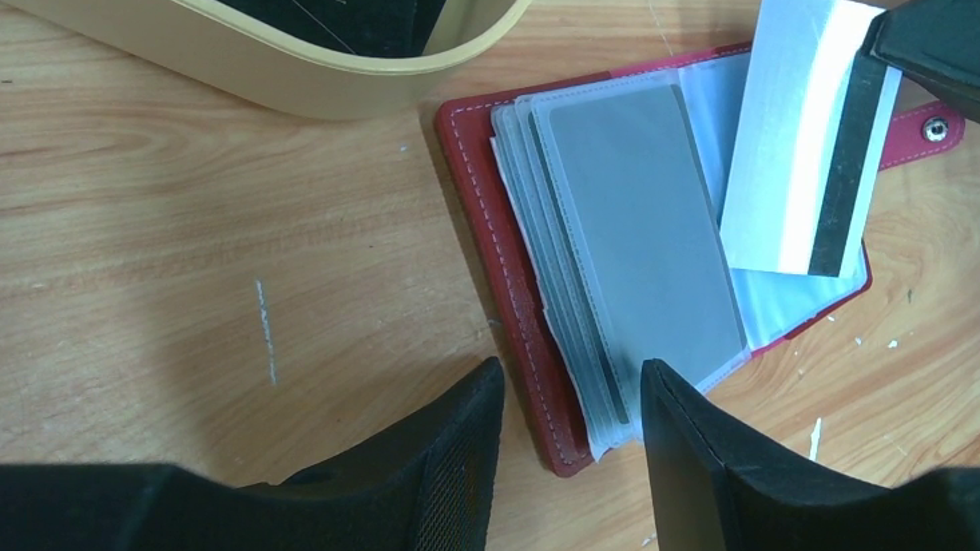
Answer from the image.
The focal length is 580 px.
Query: Which way is the small white scrap near column 814, row 436, left or right of the gripper jaws?
Result: right
Query: How far in the gripper's pointing direction does the small white scrap near column 814, row 436 lie beyond the fingertips in inches?
Result: 0.9 inches
